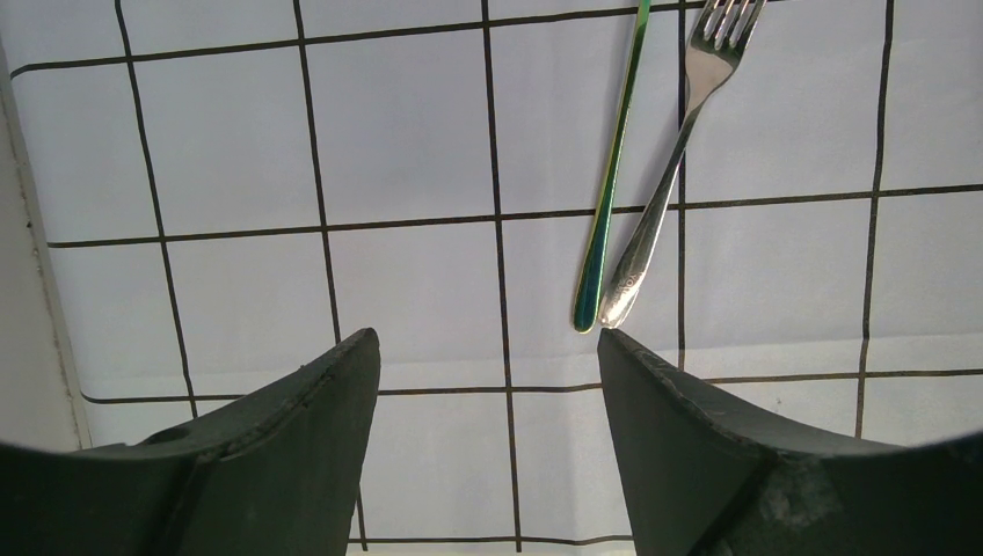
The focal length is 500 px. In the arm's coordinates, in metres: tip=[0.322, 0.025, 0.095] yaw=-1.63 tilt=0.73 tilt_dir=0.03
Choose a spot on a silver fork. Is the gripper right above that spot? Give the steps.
Silver fork: at (725, 23)
Going straight down, the gripper lands at: (506, 290)
Gap right in the picture ≈ 0.092 m
Gap up in the picture ≈ 0.114 m
Picture right, in the arm's axes = (cos(yaw), sin(yaw)) = (cos(-1.63), sin(-1.63)) = (-0.059, -0.998)
Picture up, in the arm's axes = (-sin(yaw), cos(yaw)) = (0.998, -0.059)
Move = gap right × picture right + gap up × picture up = 0.092 × (-0.059, -0.998) + 0.114 × (0.998, -0.059) = (0.108, -0.099) m
Goal = tip + move = (0.322, 0.025) + (0.108, -0.099) = (0.430, -0.074) m
Distance to move = √(0.108² + (-0.099)²) = 0.147 m
Lined up (within 0.02 m)? 0.147 ≥ 0.02, so no
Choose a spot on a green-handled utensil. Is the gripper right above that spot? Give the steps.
Green-handled utensil: at (591, 272)
Going straight down, the gripper lands at: (506, 290)
Gap right in the picture ≈ 0.040 m
Gap up in the picture ≈ 0.008 m
Picture right, in the arm's axes = (cos(yaw), sin(yaw)) = (cos(-1.63), sin(-1.63)) = (-0.059, -0.998)
Picture up, in the arm's axes = (-sin(yaw), cos(yaw)) = (0.998, -0.059)
Move = gap right × picture right + gap up × picture up = 0.040 × (-0.059, -0.998) + 0.008 × (0.998, -0.059) = (0.006, -0.040) m
Goal = tip + move = (0.322, 0.025) + (0.006, -0.040) = (0.328, -0.015) m
Distance to move = √(0.006² + (-0.040)²) = 0.040 m
Lined up (within 0.02 m)? 0.040 ≥ 0.02, so no
